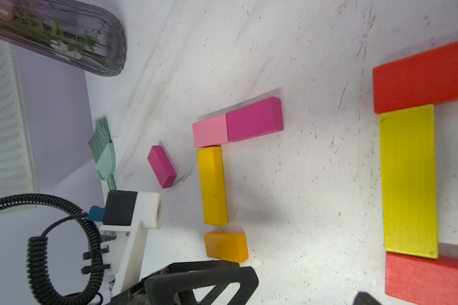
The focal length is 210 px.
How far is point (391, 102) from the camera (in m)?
0.140
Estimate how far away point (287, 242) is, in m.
0.219
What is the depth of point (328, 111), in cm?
17.9
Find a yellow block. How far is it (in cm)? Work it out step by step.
Position in the image: (405, 126)
Edges: (406, 109), (412, 255)
Span in pixels = sqrt((412 - 406)**2 + (255 - 109)**2) = 146 px
Actual span ~ 8.9 cm
Depth = focal length * actual span / span in pixels = 210 * 8.9 / 146 = 12.8 cm
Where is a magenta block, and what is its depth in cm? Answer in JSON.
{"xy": [256, 119], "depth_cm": 20.6}
